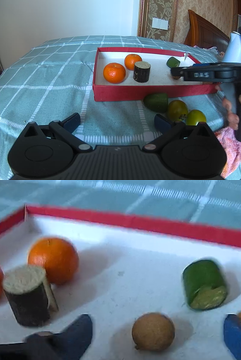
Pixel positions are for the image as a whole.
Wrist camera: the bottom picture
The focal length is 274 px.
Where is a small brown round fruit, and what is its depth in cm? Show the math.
Position in the image: (152, 332)
Endpoints: (131, 332), (175, 332)
Size in pixels = 175 - 131 = 44 px
Physical size ~ 2.8 cm
Distance = focal length * physical size / size in pixels = 274 * 2.8 / 44 = 17.4 cm
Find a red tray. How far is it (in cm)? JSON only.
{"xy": [161, 225], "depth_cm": 26.4}
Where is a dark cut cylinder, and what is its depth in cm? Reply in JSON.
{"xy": [29, 300], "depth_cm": 16.8}
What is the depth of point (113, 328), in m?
0.189
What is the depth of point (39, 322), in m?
0.181
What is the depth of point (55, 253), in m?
0.207
